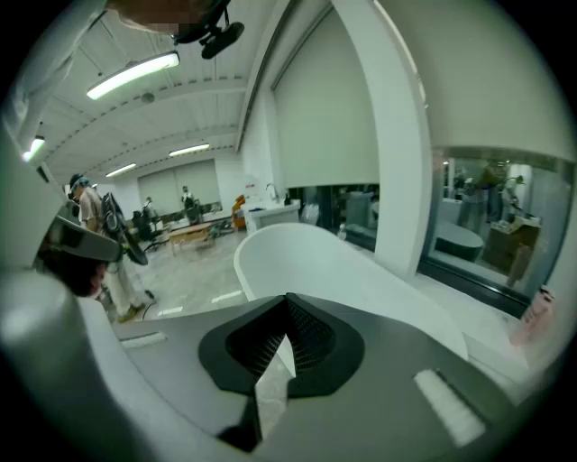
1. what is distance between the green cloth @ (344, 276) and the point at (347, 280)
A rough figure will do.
no green cloth in this image
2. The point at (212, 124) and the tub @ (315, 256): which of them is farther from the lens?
the point at (212, 124)
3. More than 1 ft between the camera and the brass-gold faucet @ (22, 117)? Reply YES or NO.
not in this picture
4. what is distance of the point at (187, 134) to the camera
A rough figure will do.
around 9 ft
